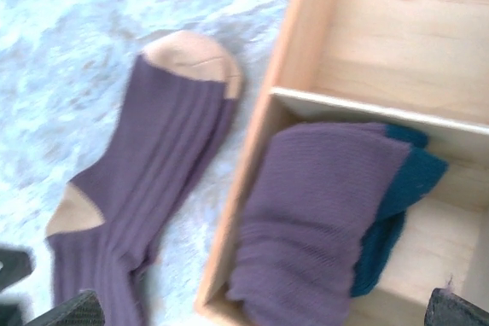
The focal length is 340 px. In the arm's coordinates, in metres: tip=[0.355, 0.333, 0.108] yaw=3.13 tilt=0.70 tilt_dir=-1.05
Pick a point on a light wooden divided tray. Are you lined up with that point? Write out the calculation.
Light wooden divided tray: pixel (427, 57)
Spot straight below the gripper: (300, 288)
Offset right in the image ≈ 0.054 m
Offset up in the image ≈ 0.112 m
Image right, in the arm's axes = (cos(yaw), sin(yaw)) = (cos(3.13), sin(3.13)) = (-1.000, 0.012)
Image up, in the arm's axes = (-sin(yaw), cos(yaw)) = (-0.012, -1.000)
Move = offset right · image right + offset up · image up = 0.054 · (-1.000, 0.012) + 0.112 · (-0.012, -1.000) = (-0.055, -0.111) m
New position = tip + move = (0.355, 0.333) + (-0.055, -0.111) = (0.300, 0.222) m
Distance to move = √((-0.055)² + (-0.111)²) = 0.124 m
Lined up (within 0.02 m)? 0.124 ≥ 0.02, so no
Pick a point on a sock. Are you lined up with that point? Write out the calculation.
Sock: pixel (326, 173)
Spot straight below the gripper: (300, 288)
Offset right in the image ≈ 0.009 m
Offset up in the image ≈ 0.044 m
Image right, in the arm's axes = (cos(yaw), sin(yaw)) = (cos(3.13), sin(3.13)) = (-1.000, 0.012)
Image up, in the arm's axes = (-sin(yaw), cos(yaw)) = (-0.012, -1.000)
Move = offset right · image right + offset up · image up = 0.009 · (-1.000, 0.012) + 0.044 · (-0.012, -1.000) = (-0.010, -0.044) m
New position = tip + move = (0.355, 0.333) + (-0.010, -0.044) = (0.345, 0.289) m
Distance to move = √((-0.010)² + (-0.044)²) = 0.045 m
Lined up (within 0.02 m)? 0.045 ≥ 0.02, so no
